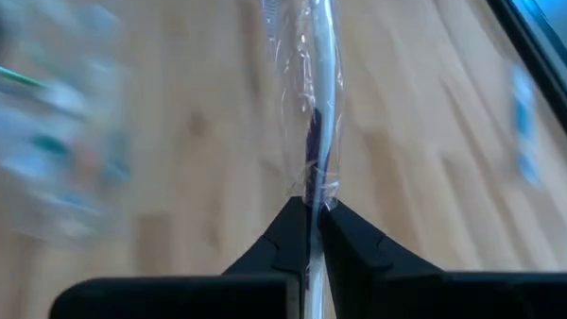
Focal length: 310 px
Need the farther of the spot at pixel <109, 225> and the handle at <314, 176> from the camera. The spot at pixel <109, 225>
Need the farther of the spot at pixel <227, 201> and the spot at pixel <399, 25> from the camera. The spot at pixel <399, 25>
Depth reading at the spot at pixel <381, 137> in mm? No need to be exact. 371 millimeters
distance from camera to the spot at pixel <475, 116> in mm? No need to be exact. 390 millimeters
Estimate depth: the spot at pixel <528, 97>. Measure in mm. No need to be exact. 406 millimeters
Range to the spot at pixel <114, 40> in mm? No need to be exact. 407 millimeters
